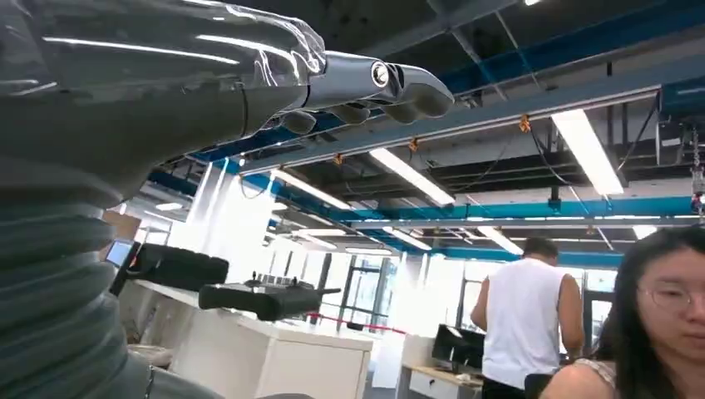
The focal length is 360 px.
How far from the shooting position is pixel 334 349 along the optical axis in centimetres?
58.4

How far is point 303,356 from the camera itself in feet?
1.788

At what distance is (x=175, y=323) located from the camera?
1154 millimetres

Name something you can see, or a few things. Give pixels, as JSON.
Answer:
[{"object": "white shirt", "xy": [523, 320]}]

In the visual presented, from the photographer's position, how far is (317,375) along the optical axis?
0.560 metres

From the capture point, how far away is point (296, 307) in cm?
61.8

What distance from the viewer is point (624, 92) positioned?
2.061 metres

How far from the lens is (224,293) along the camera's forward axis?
625 millimetres
